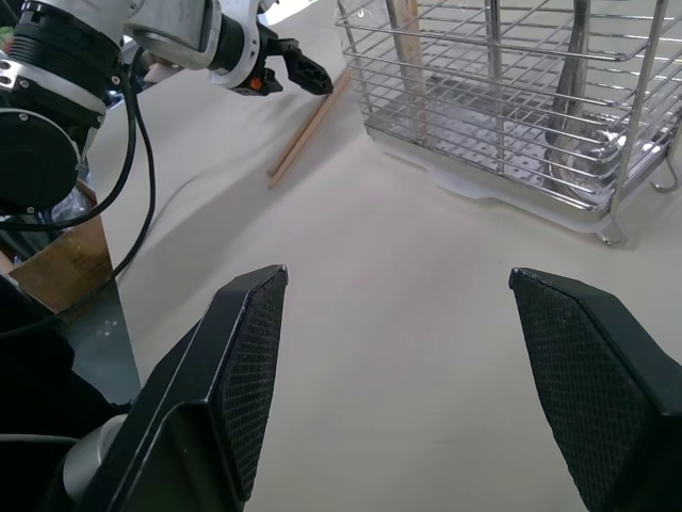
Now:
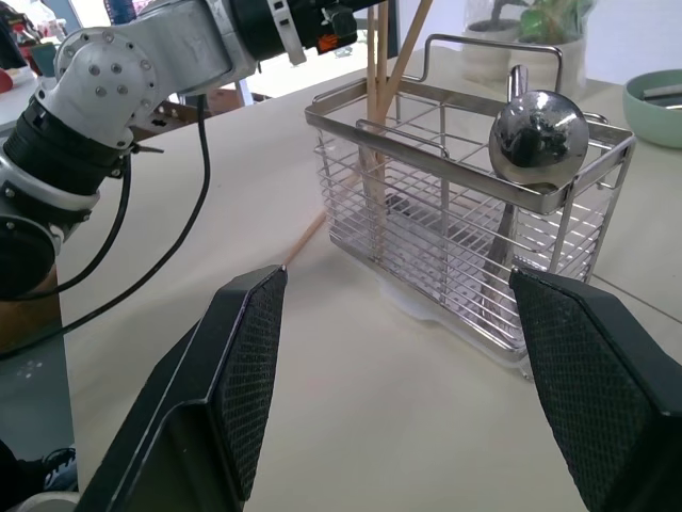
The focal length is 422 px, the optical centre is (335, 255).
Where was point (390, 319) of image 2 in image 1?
[443, 204]
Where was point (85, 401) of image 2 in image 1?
[143, 321]
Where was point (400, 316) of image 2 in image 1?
[453, 199]
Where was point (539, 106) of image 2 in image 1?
out of view
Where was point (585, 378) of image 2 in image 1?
on the gripper
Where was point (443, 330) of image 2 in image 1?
[504, 206]
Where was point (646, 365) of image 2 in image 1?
on the gripper
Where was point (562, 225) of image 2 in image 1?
[652, 26]
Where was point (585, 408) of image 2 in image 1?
on the gripper
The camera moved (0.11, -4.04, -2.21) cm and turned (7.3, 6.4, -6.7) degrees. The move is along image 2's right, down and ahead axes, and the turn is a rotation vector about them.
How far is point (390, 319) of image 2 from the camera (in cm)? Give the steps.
Match in image 1: (443, 204)
Lens distortion: small
Without the rotation = (443, 204) rotated by (-7.3, -6.4, 6.7) degrees = (396, 268)
Shift in y = 268 - 319 = -51 px
Pixels from centre = 268 - 255 = 13 px
Depth = (focal length * move down - pixels from centre * move ahead) / shift = (422 * (-4.04) - 13 * (-2.21)) / (-51) = (-1704.88 - (-28.73)) / (-51) = -1676.15 / (-51) = 32.9 cm
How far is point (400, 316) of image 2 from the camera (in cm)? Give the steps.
Match in image 1: (453, 199)
Lens distortion: small
Without the rotation = (453, 199) rotated by (-7.3, -6.4, 6.7) degrees = (405, 265)
Shift in y = 265 - 316 = -51 px
Pixels from centre = 265 - 255 = 10 px
Depth = (focal length * move down - pixels from centre * move ahead) / shift = (422 * (-4.04) - 10 * (-2.21)) / (-51) = (-1704.88 - (-22.1)) / (-51) = -1682.78 / (-51) = 33.0 cm
